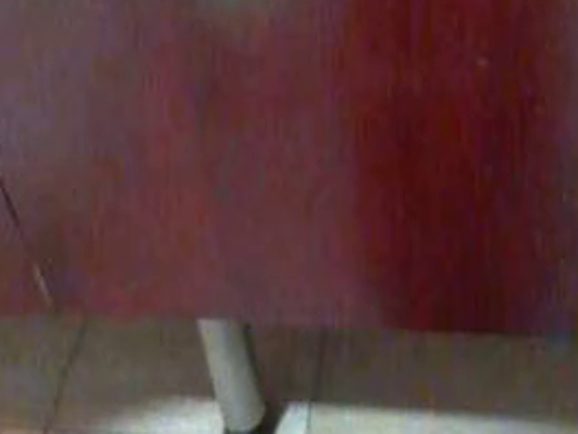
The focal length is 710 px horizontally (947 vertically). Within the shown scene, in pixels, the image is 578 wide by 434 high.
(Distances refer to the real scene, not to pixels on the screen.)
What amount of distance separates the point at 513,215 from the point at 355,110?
0.12 metres

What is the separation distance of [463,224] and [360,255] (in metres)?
0.08

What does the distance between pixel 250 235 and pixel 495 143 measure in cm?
18.6

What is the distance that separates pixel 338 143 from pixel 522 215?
0.13 m

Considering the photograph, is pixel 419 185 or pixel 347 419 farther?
pixel 347 419

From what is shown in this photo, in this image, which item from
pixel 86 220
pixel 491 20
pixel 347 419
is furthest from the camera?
pixel 347 419

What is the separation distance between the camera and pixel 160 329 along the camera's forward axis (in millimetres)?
855

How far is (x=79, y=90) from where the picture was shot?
0.50 meters

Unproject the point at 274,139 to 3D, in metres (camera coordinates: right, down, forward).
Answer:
(-0.009, -0.039, 0.491)

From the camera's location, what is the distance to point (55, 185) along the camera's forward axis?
548 millimetres

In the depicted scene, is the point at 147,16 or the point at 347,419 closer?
the point at 147,16

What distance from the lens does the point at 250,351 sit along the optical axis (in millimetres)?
688

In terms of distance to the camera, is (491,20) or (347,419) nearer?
(491,20)

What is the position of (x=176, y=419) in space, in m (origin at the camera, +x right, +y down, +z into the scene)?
(-0.122, 0.167, 0.776)

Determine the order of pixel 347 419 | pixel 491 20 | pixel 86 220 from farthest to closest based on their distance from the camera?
pixel 347 419, pixel 86 220, pixel 491 20

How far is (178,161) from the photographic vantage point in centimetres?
51.5

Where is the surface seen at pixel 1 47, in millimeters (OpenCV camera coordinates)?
(-189, -83, 495)

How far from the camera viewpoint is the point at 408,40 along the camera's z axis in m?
0.43

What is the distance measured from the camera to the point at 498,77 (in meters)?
0.43

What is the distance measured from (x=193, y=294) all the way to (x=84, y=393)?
301 mm

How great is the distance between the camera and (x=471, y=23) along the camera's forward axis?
42.2 centimetres

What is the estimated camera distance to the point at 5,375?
85.1 cm

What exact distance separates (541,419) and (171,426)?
1.288 ft
